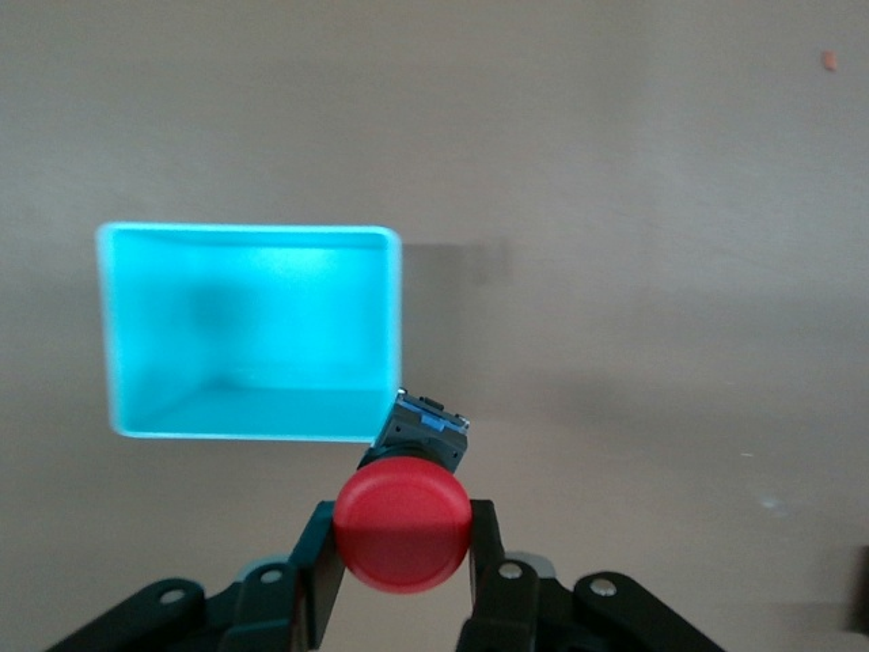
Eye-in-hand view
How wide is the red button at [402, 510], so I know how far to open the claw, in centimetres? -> Maybe 3.7 cm.
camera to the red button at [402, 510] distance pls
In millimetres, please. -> Roughly 140 mm from the viewpoint.
